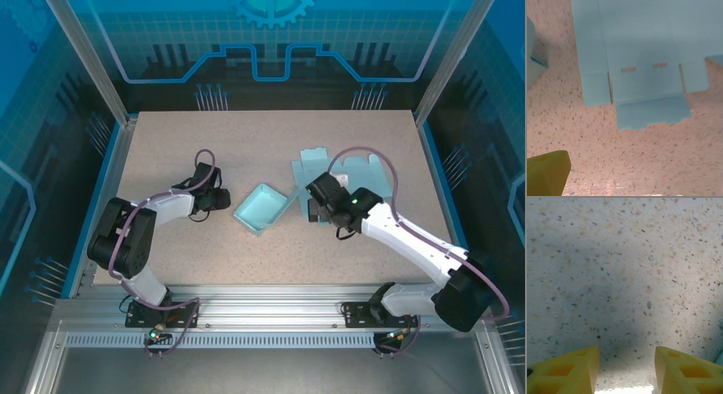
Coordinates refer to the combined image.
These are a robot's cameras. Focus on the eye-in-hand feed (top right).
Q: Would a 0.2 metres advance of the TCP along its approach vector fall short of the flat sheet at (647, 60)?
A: no
